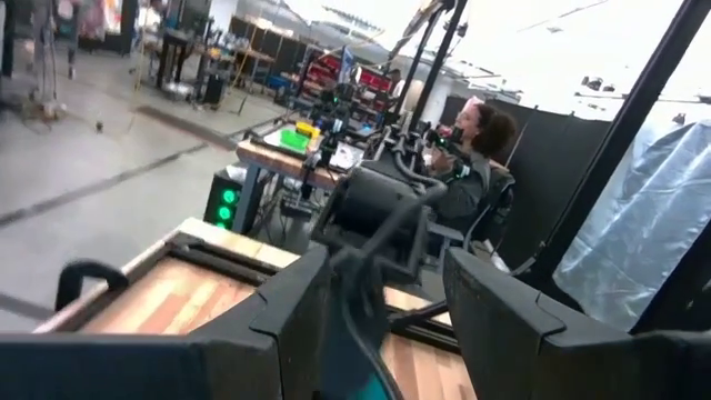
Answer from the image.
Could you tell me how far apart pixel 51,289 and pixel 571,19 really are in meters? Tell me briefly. About 5.29 meters.
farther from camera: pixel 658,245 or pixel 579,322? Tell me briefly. Looks like pixel 658,245.
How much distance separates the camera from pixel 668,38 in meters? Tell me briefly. 0.58 meters.
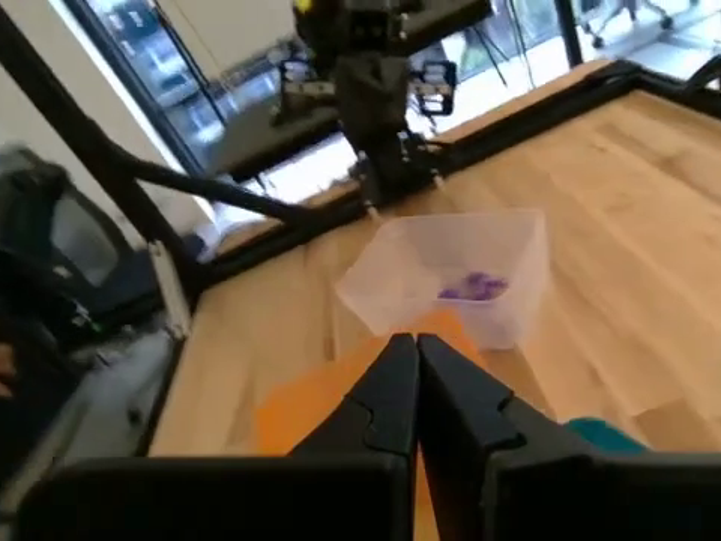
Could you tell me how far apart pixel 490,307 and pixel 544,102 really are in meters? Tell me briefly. About 0.49 meters.
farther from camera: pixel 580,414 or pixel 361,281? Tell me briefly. Looks like pixel 361,281.
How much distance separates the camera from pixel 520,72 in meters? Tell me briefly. 3.13 meters.
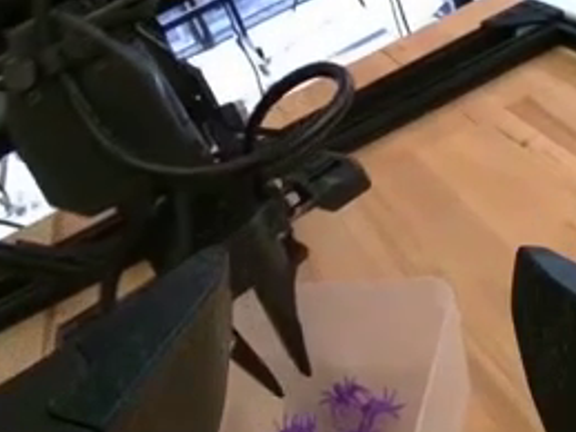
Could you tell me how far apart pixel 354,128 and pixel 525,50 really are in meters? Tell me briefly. About 0.18 meters.
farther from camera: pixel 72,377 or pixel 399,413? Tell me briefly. Looks like pixel 399,413.
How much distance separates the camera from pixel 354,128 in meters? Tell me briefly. 0.67 meters.
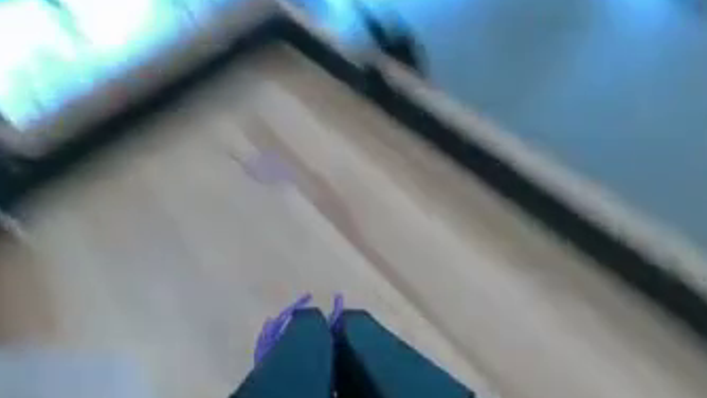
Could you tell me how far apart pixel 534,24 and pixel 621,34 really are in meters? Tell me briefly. About 0.23 meters.
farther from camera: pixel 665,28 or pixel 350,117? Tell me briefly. Looks like pixel 665,28.
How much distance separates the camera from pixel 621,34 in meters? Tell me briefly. 1.89 meters.
